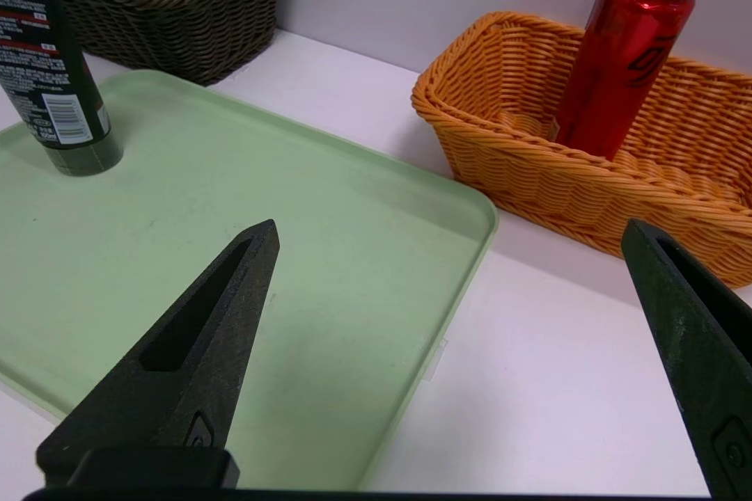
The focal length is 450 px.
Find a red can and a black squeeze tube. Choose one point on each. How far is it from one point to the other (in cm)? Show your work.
Red can: at (617, 69), depth ≈ 29.3 cm
Black squeeze tube: at (36, 84), depth ≈ 29.4 cm
Difference in the image plane ≈ 38.1 cm
Depth difference = 29.4 − 29.3 = 0.1 cm
Distance = √(difference in the image plane² + depth difference²) = √(38.1² + 0.1²) = 38.1 cm
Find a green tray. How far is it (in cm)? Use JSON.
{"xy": [170, 229], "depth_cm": 31.5}
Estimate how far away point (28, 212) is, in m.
0.32
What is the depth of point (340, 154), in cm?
38.3
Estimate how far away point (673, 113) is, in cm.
37.9
